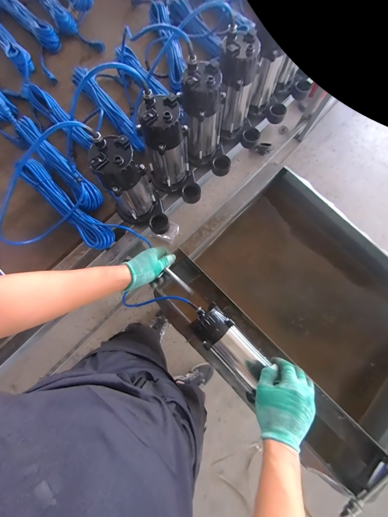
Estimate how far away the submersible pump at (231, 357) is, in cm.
50.3
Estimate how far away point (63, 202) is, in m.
0.580
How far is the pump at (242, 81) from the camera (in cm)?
56.8
